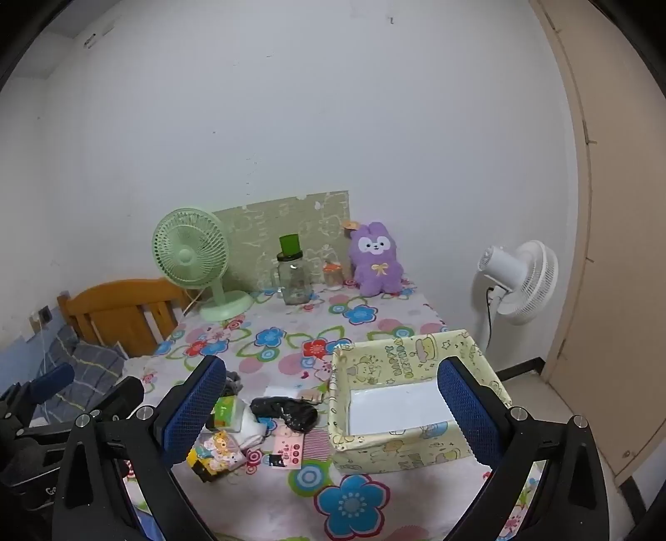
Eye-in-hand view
### What's the minimum gripper opening that fits around the purple plush bunny?
[a] 3.0 inches [b] 4.8 inches
b

### Estimate depth: the purple plush bunny.
[a] 39.8 inches [b] 26.4 inches [c] 17.5 inches [d] 11.6 inches
b

### Length of the straight line joining the purple plush bunny near (378,273) and the bed headboard near (114,305)?
[a] 41.0 inches [b] 23.1 inches
a

